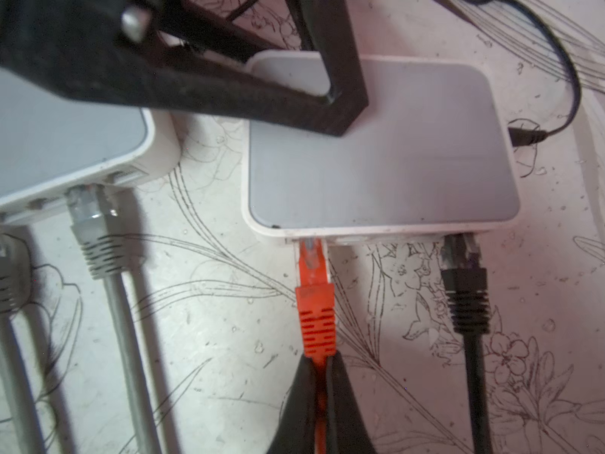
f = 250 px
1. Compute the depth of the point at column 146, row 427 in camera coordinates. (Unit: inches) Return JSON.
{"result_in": 4.1}
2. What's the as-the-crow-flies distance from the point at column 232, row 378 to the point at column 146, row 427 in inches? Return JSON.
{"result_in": 1.3}
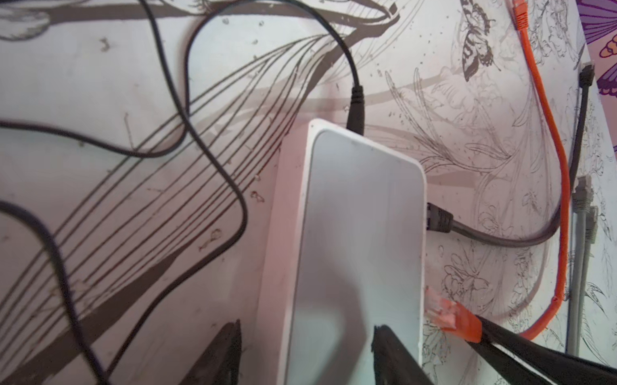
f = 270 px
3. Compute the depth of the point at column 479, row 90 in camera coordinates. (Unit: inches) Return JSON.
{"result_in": 8.6}
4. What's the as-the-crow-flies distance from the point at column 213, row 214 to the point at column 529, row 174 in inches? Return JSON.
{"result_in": 11.2}
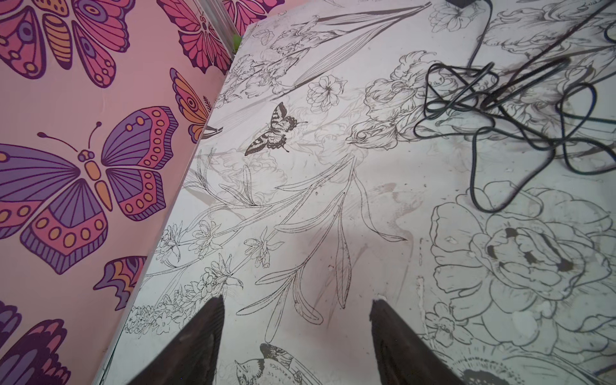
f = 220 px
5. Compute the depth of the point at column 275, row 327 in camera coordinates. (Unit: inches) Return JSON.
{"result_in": 7.2}
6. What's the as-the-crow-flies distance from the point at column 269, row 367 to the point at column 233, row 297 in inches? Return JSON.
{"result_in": 2.5}
